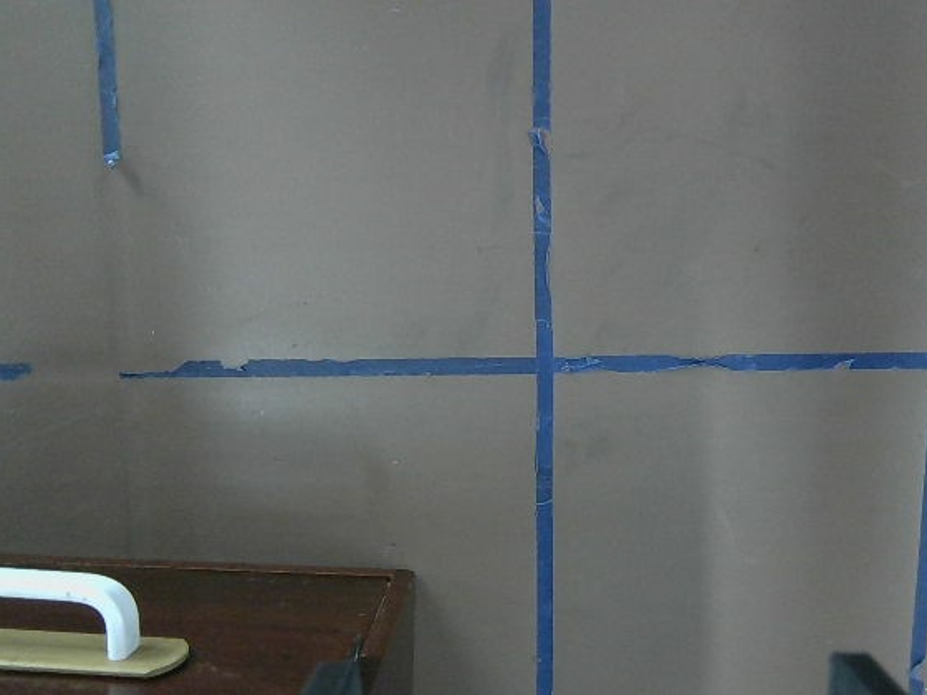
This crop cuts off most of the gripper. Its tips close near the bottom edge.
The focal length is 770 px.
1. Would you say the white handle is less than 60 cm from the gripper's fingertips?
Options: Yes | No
Yes
